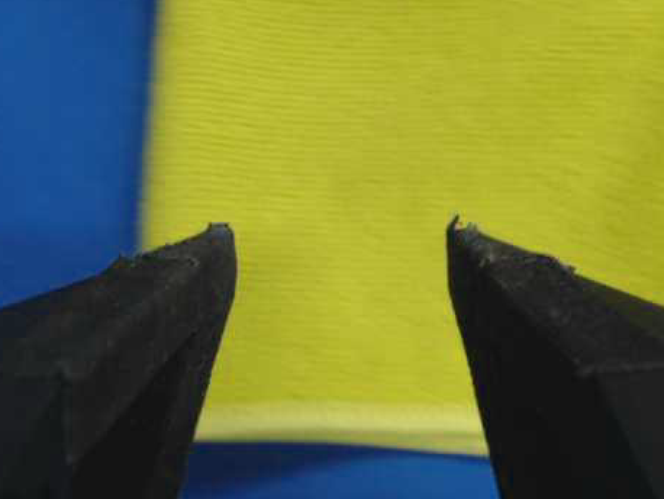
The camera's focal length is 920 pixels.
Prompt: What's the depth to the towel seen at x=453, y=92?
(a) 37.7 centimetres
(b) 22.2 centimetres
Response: (b) 22.2 centimetres

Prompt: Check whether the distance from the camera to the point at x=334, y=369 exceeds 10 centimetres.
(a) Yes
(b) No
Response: (a) Yes

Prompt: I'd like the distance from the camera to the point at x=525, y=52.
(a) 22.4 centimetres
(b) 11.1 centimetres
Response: (a) 22.4 centimetres

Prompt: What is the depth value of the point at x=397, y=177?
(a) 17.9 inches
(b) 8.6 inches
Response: (b) 8.6 inches

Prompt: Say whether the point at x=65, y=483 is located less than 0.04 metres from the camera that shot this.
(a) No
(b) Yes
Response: (a) No

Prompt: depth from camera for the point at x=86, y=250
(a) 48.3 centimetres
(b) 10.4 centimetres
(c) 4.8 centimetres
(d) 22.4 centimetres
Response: (d) 22.4 centimetres

